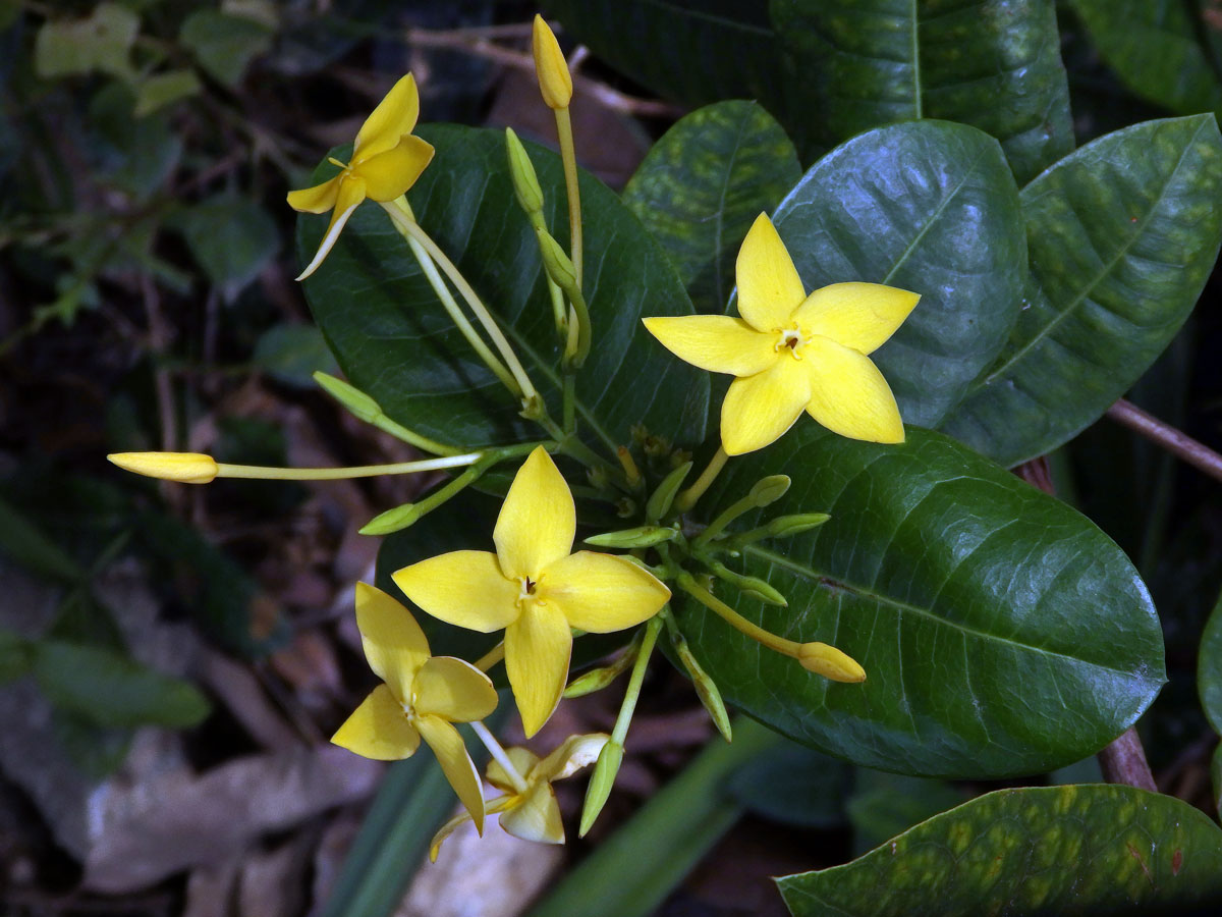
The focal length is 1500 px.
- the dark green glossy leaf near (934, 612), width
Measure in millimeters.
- 47 mm
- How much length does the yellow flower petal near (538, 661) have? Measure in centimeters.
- 1.8 cm
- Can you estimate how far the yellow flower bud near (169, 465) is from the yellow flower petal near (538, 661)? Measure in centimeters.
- 6.1 cm
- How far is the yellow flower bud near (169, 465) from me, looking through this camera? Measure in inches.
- 8.5 in
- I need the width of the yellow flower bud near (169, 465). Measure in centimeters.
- 0.4 cm
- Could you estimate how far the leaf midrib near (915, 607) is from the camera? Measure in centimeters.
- 22.3 cm
